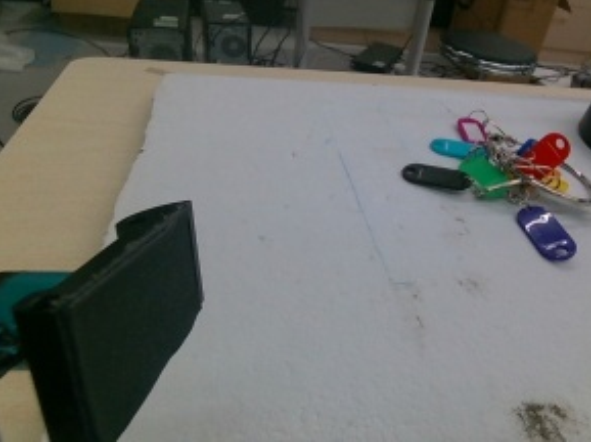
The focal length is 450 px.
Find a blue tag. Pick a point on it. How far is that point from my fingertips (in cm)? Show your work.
Where the fingertips would meet: pixel (402, 225), depth ~ 11.4 cm
Blue tag: pixel (555, 244), depth ~ 26.6 cm
Ahead = object depth - fingertip depth = 26.6 - 11.4 = 15.2 cm
Right of the fingertips ~ 10.5 cm
Down from the fingertips ~ 2.1 cm
Distance = sqrt(ahead**2 + right**2 + down**2) = sqrt(15.2**2 + 10.5**2 + 2.1**2) = 18.6 cm
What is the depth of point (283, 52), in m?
2.335
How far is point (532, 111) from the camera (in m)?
0.454
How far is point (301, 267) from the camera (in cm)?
22.6
